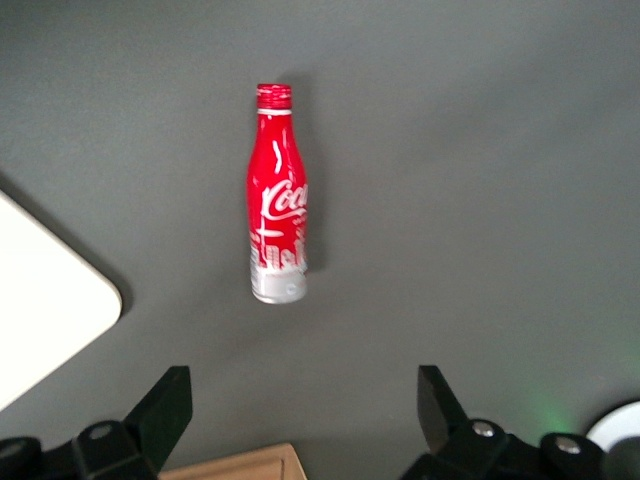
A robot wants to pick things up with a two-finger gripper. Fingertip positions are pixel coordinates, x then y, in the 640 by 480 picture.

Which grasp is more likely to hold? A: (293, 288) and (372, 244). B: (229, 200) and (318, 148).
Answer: B

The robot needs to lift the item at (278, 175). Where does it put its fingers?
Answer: [[235, 195], [318, 196]]

